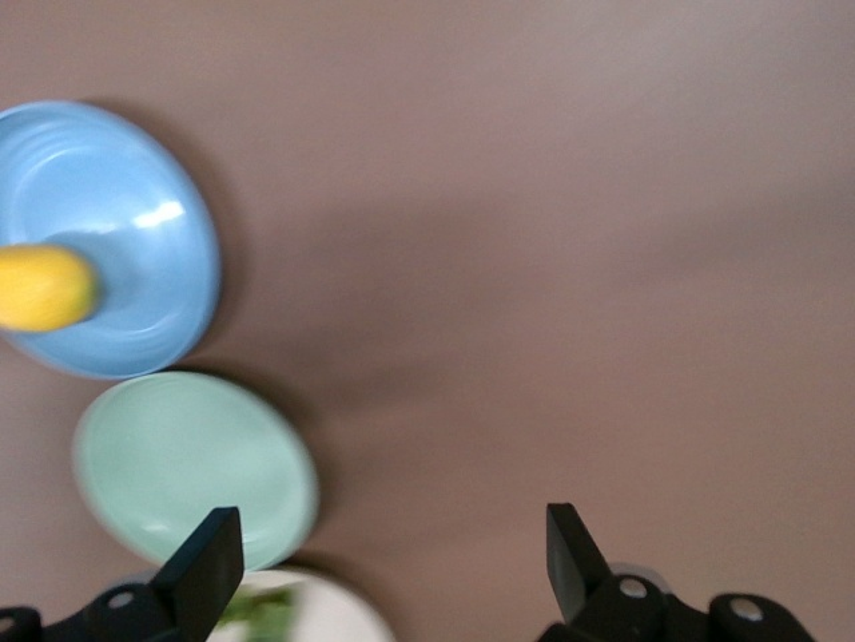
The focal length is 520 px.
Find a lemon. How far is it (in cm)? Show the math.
Position in the image: (42, 289)
Opposite edges: (49, 245), (49, 331)
Apparent span = 331 - 245 = 86 px
Physical span ≈ 6.0 cm
Distance = focal length * physical span / apparent span = 520 * 6.0 / 86 = 36.3 cm
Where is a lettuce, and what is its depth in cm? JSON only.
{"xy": [261, 610], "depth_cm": 45.5}
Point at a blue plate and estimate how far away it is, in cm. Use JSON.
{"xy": [120, 229], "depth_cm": 36.9}
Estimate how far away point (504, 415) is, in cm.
40.1
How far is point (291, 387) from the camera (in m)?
0.410
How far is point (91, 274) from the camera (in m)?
0.370
